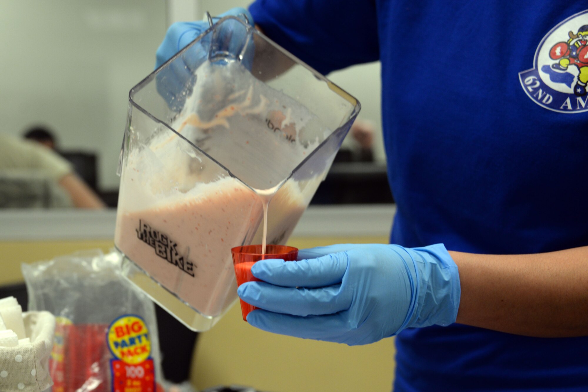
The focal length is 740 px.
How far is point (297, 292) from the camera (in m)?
0.551
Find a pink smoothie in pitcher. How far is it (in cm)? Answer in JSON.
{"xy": [201, 239], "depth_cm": 58.2}
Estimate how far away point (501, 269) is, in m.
0.593
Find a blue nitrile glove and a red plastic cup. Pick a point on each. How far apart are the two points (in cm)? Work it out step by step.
Blue nitrile glove: pixel (354, 293), depth ≈ 56.0 cm
Red plastic cup: pixel (251, 259), depth ≈ 54.1 cm
Difference across the image ≈ 8.2 cm
Depth difference = 56.0 - 54.1 = 1.9 cm
Total distance = sqrt(difference across the image^2 + depth difference^2) = sqrt(8.2^2 + 1.9^2) = 8.4 cm
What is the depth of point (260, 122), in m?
0.677
